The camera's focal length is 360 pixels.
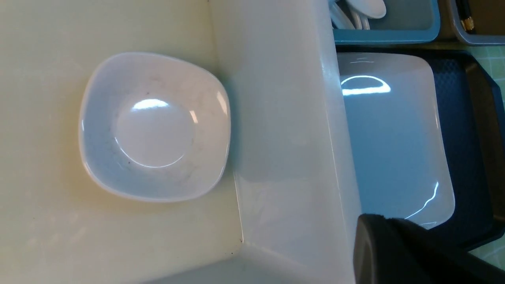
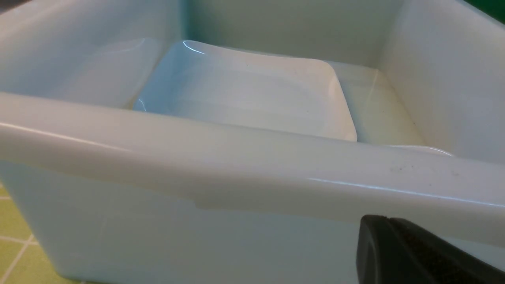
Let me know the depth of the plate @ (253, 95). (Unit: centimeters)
Approximately 46.3 cm.
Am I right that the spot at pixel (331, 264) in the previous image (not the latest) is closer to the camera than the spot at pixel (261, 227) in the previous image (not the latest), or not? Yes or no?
Yes.
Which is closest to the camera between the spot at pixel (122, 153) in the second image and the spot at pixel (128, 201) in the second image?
The spot at pixel (122, 153) in the second image.
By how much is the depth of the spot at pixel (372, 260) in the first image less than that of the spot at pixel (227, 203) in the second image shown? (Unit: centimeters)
4.5 cm.
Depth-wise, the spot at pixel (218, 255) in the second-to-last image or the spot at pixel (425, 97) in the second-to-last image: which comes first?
The spot at pixel (218, 255) in the second-to-last image.
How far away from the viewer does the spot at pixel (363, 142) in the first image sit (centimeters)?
Approximately 46.4 cm.
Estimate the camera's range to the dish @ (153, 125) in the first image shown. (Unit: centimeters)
Approximately 32.5 cm.
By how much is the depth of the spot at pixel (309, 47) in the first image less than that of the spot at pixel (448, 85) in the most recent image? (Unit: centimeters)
14.2 cm.
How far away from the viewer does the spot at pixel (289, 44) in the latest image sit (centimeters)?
Approximately 55.4 cm.
